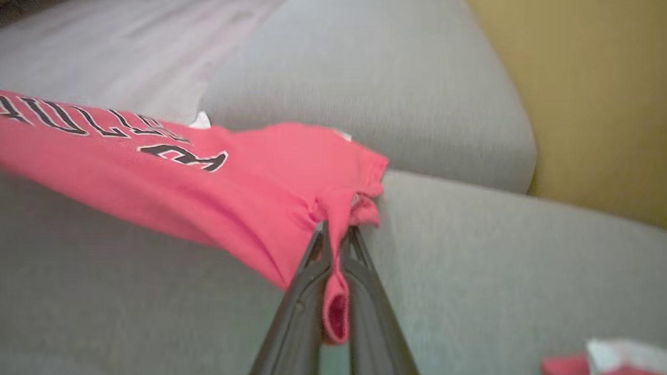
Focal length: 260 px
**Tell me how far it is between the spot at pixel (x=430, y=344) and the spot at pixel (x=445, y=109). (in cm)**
34.7 centimetres

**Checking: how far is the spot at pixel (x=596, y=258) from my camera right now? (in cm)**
22.1 centimetres

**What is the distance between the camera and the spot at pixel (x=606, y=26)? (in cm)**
36.9 centimetres

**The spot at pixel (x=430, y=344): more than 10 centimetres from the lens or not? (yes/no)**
Yes

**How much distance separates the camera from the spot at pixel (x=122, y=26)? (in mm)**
1531 millimetres

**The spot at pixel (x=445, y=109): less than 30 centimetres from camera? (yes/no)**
No

